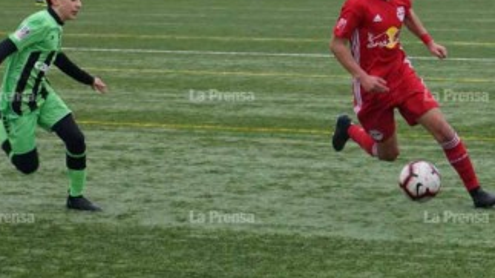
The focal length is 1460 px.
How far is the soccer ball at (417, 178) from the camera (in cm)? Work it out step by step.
Edges: (398, 181), (441, 181)
Physical size ~ 28.4 cm
Size in the image = 441 - 398 = 43 px
Distance from the camera = focal length * physical size / size in the image = 1460 * 28.4 / 43 = 964.3 cm
